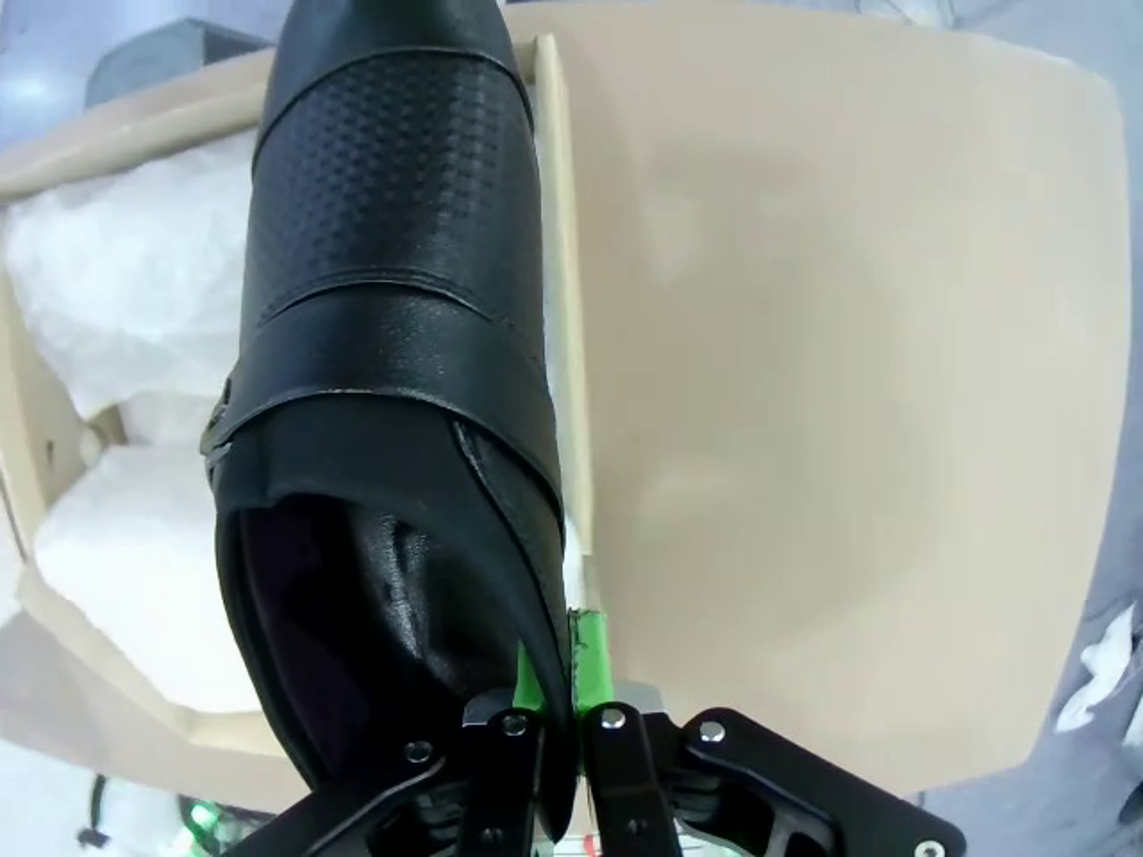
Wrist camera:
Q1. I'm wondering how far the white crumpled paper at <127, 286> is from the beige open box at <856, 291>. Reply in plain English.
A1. About 39.6 centimetres.

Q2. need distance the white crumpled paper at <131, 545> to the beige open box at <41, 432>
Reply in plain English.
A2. approx 11.5 centimetres

